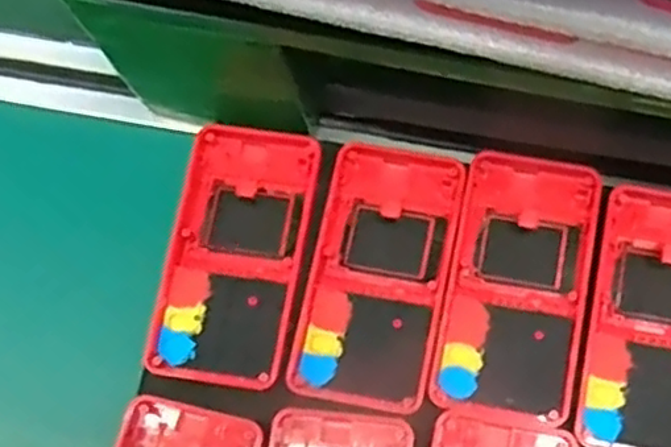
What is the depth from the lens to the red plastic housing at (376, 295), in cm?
36.7
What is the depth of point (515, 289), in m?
0.36
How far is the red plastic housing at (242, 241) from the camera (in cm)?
37.4
